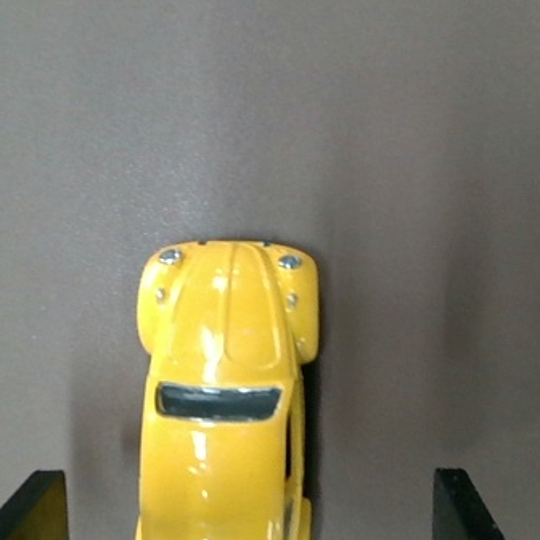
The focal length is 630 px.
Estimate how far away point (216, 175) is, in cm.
17.7
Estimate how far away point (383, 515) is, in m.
0.177
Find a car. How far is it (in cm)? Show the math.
Pixel: (229, 400)
Endpoints: (142, 432), (304, 434)
Apparent size = sqrt((304 - 142)^2 + (434 - 432)^2) = 162 px
Actual size ≈ 3.8 cm
Depth = focal length * actual size / apparent size = 630 * 3.8 / 162 = 14.8 cm
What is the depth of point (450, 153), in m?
0.174
